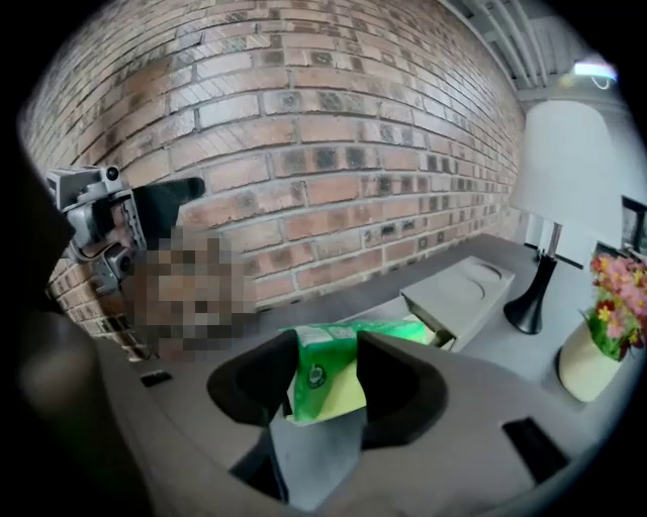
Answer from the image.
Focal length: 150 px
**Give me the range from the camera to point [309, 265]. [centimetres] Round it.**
Roughly 34 centimetres from the viewpoint.

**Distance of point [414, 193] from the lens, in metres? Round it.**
Around 0.37 metres.

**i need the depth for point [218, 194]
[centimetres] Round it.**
The camera is 23 centimetres from point [218, 194].

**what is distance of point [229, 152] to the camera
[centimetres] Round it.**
Maybe 21 centimetres.

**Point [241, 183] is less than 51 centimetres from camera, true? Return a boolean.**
True

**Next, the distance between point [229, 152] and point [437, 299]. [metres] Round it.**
I'd say 0.43 metres.

